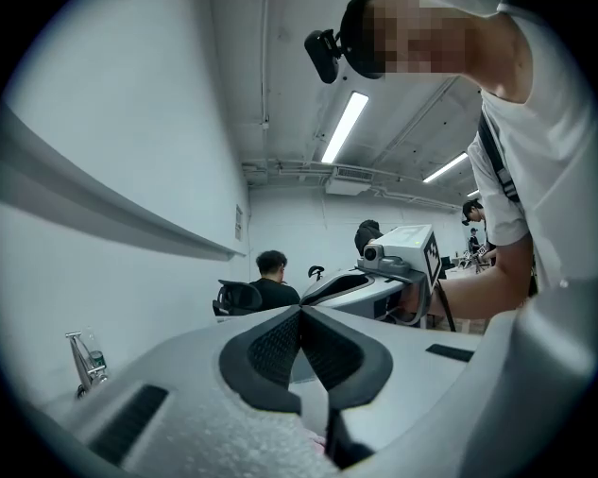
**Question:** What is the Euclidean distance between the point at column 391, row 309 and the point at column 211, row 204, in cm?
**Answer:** It's about 141.4 centimeters.

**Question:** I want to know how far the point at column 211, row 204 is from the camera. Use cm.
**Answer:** Its depth is about 115.9 centimeters.

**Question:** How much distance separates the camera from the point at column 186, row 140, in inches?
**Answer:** Looks like 26.8 inches.

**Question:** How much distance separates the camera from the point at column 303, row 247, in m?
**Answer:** Roughly 2.851 meters from the viewpoint.

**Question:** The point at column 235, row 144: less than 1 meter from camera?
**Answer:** No

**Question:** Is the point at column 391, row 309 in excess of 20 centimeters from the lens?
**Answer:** No

